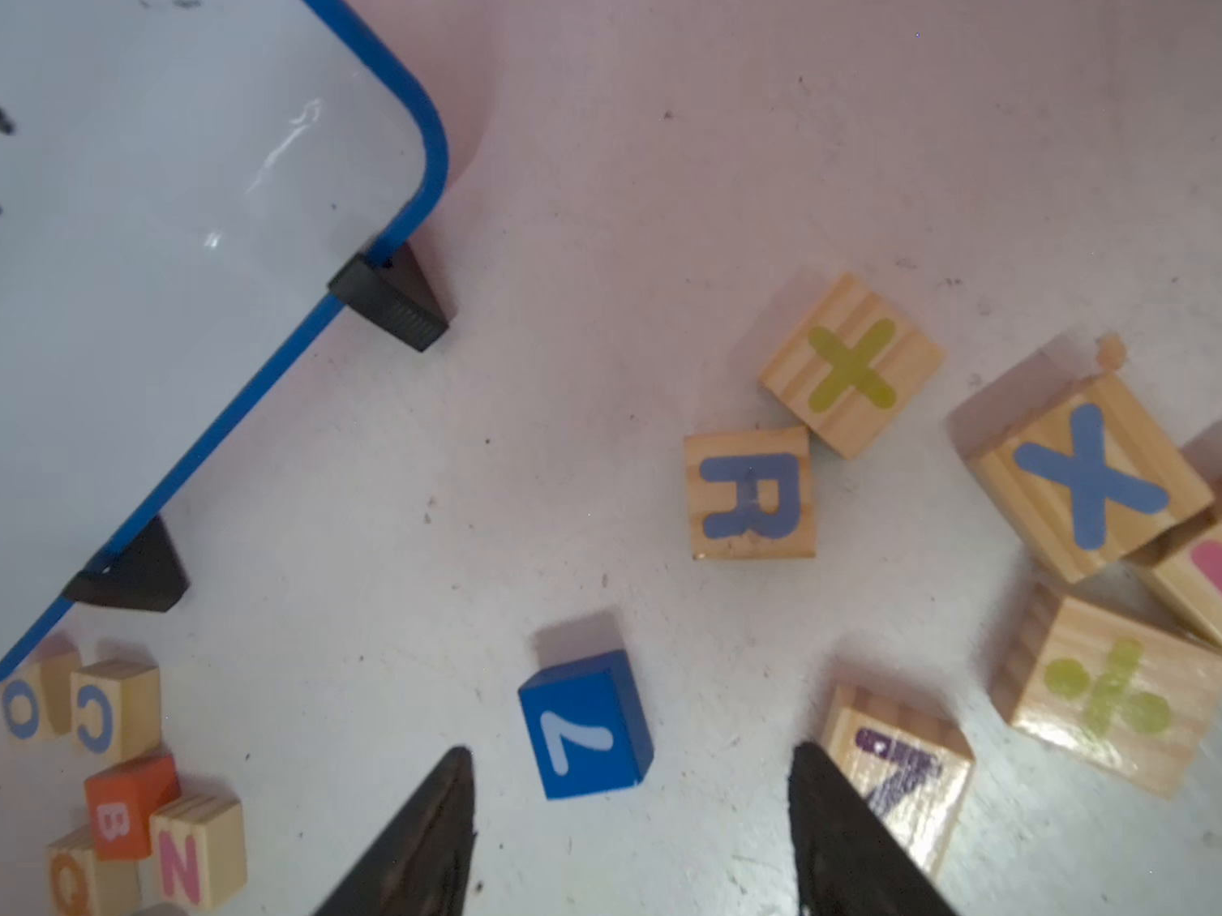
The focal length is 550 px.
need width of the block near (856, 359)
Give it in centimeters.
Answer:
Around 2.9 centimeters across.
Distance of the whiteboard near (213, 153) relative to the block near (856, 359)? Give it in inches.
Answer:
It comes to 6.1 inches.
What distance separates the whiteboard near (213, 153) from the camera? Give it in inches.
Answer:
Its depth is about 4.9 inches.
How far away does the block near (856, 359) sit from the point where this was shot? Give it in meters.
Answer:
Close to 0.125 meters.
